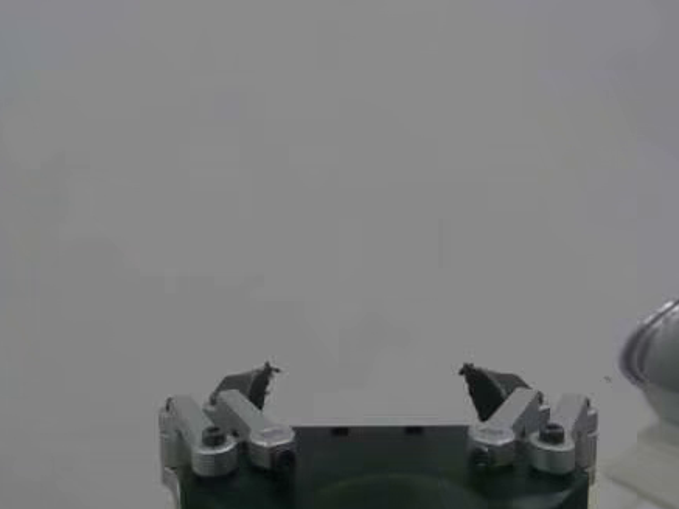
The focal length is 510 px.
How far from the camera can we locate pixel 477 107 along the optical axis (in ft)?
1.854

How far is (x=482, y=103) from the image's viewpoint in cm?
56.6

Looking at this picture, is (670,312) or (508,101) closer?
(670,312)

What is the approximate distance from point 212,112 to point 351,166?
0.157 meters

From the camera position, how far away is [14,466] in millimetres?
508

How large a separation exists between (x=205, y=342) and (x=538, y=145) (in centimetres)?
42.1

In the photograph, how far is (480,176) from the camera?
1.840ft

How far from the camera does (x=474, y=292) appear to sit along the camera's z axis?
554 millimetres

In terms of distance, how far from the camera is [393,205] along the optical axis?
1.810ft

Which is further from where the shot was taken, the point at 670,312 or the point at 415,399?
the point at 415,399

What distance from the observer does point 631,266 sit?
22.26 inches

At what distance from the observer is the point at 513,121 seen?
568 mm

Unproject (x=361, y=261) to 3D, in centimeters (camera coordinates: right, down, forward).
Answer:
(2.3, 0.7, 54.7)

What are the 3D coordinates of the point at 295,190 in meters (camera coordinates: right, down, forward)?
(-0.046, -0.068, 0.542)

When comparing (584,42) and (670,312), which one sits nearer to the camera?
(670,312)

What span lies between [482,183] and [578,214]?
0.376 ft

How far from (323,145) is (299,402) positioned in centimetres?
27.6

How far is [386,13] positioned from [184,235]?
1.066 ft

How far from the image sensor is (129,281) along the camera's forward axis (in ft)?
1.718

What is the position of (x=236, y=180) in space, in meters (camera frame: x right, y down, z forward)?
(-0.107, -0.077, 0.536)

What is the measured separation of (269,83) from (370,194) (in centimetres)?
15.9
